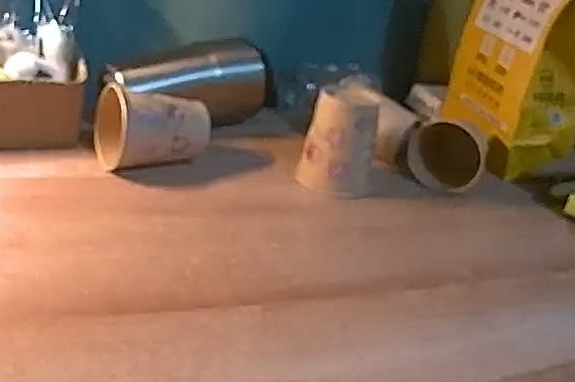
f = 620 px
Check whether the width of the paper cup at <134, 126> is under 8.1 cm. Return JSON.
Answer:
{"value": true}
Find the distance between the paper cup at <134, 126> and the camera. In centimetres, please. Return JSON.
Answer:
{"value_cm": 48.3}
